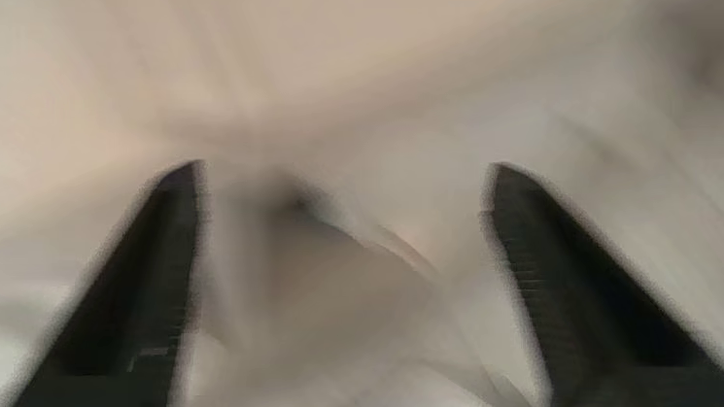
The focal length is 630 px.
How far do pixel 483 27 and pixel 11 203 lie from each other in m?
0.291

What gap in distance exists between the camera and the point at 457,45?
1.303 ft

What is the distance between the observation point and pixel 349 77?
0.370m

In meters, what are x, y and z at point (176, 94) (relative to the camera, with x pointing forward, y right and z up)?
(0.344, -0.105, 0.061)

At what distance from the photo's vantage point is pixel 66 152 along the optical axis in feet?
1.048

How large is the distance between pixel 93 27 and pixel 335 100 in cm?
14.8

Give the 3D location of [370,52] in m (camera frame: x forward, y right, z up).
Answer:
(0.379, 0.004, 0.090)

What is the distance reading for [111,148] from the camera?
32.4cm

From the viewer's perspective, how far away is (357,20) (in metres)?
0.386

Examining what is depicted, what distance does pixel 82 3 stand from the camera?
0.359 meters

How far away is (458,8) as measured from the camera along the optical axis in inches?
15.85

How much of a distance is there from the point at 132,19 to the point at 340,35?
0.405ft

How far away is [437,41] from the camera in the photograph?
39.0cm

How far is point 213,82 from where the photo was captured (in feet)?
1.154

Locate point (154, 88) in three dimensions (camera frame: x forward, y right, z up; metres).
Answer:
(0.343, -0.117, 0.065)
